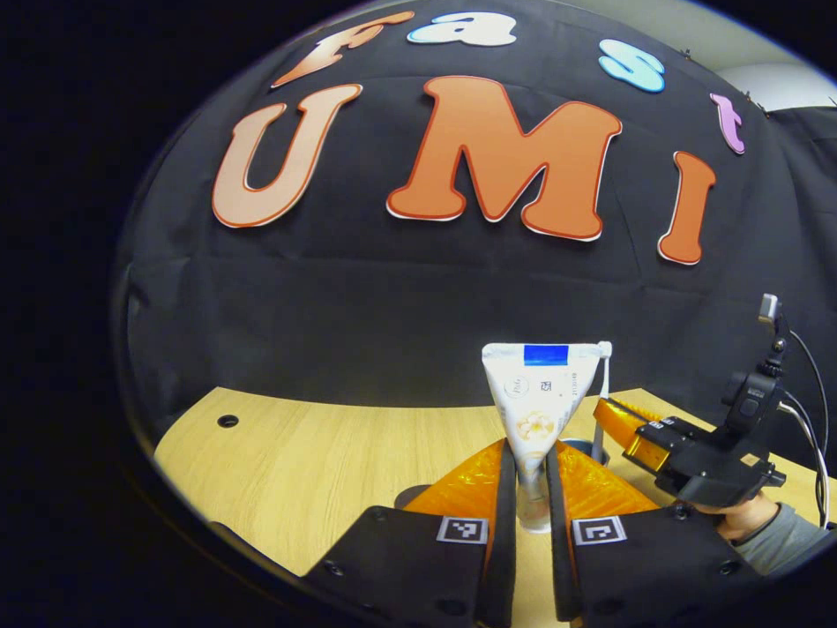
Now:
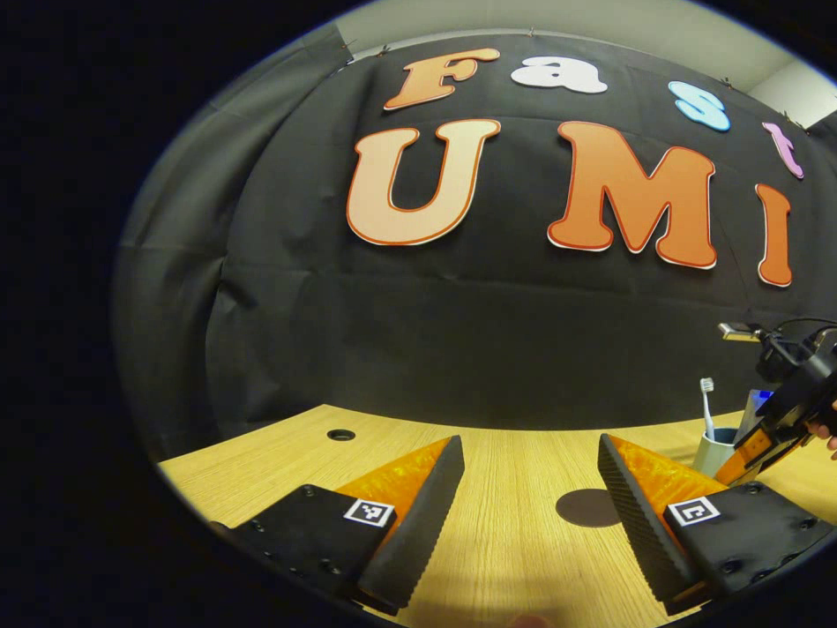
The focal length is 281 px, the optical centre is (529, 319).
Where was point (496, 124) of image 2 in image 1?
[357, 88]
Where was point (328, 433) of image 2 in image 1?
[218, 420]
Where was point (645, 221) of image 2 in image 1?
[510, 185]
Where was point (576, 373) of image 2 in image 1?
[425, 353]
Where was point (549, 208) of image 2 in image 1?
[398, 175]
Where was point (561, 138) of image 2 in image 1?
[425, 94]
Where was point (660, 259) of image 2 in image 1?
[526, 229]
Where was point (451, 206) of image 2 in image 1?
[293, 181]
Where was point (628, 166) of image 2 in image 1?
[500, 121]
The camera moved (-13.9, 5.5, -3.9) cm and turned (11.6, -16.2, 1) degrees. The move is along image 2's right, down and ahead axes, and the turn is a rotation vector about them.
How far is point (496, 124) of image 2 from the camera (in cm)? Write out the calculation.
Match in image 1: (357, 88)
Lens distortion: too large to triangulate
Depth by eye ≈ 43.7 cm
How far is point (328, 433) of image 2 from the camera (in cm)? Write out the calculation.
Match in image 1: (218, 420)
Lens distortion: too large to triangulate
Depth by eye ≈ 40.0 cm
